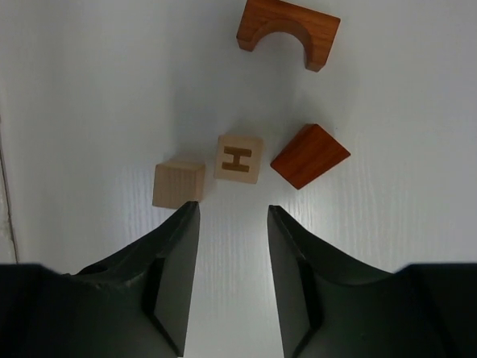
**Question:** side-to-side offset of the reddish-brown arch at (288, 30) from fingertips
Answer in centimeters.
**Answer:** right: 4.0 cm

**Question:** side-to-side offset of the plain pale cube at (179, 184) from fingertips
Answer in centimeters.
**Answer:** left: 3.6 cm

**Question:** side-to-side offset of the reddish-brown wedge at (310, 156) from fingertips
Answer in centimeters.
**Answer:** right: 5.3 cm

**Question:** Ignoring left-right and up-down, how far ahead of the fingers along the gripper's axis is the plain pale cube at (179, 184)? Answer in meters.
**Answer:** ~0.053 m

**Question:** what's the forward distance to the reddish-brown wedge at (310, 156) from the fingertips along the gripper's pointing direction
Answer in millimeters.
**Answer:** ~62 mm

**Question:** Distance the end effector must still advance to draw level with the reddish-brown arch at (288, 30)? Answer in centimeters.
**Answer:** ~13.1 cm

